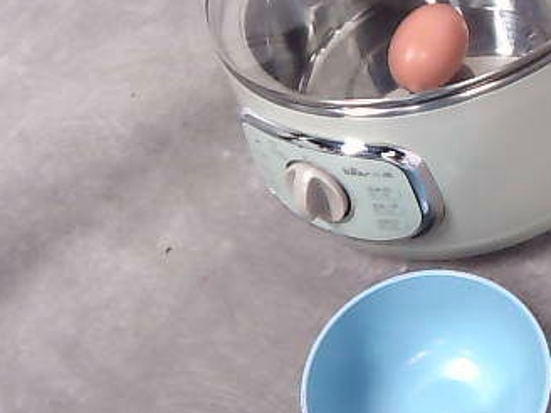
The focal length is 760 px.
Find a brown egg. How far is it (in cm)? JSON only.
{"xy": [429, 47], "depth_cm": 43.7}
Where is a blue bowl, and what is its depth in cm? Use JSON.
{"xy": [424, 392], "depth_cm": 40.2}
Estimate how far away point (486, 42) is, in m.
0.50
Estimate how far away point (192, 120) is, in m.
0.60
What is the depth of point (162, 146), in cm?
58.8
